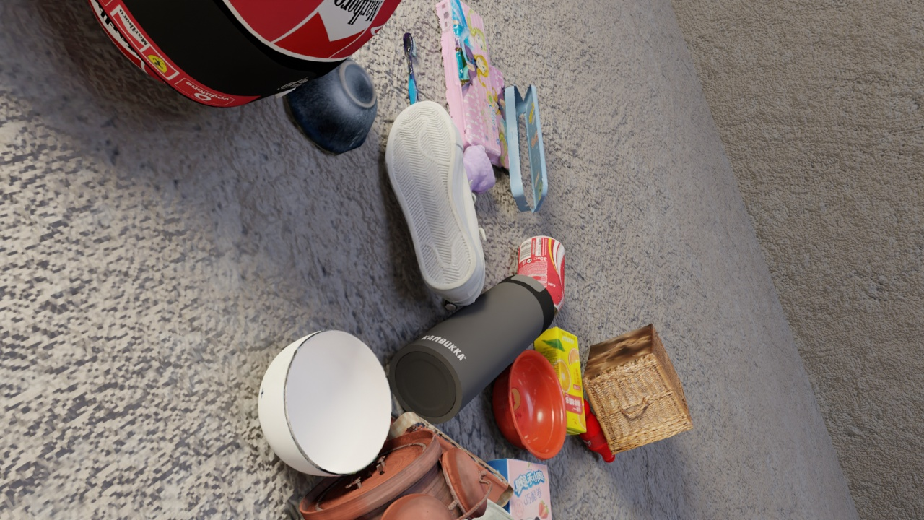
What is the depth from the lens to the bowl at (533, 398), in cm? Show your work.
Edge pixels: (519, 354), (550, 458)
True size parallel to the image plane ≈ 13.1 cm
Size in pixels = √((550 - 519)² + (458 - 354)²) = 109 px
Focal length ≈ 660 px
Distance = focal length · true size / size in pixels = 660 · 13.1 / 109 = 79.3 cm
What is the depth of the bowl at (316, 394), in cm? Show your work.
Edge pixels: (324, 330), (324, 476)
True size parallel to the image plane ≈ 11.7 cm
Size in pixels = 476 - 330 = 146 px
Distance = focal length · true size / size in pixels = 660 · 11.7 / 146 = 52.9 cm
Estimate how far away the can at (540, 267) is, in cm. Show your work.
Edge pixels: (557, 240), (556, 310)
True size parallel to the image plane ≈ 9.5 cm
Size in pixels = √((557 - 556)² + (310 - 240)²) = 70 px
Distance = focal length · true size / size in pixels = 660 · 9.5 / 70 = 89.6 cm
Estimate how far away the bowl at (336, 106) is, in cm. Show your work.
Edge pixels: (295, 125), (373, 82)
True size parallel to the image plane ≈ 9.0 cm
Size in pixels = √((373 - 295)² + (125 - 82)²) = 89 px
Distance = focal length · true size / size in pixels = 660 · 9.0 / 89 = 66.7 cm
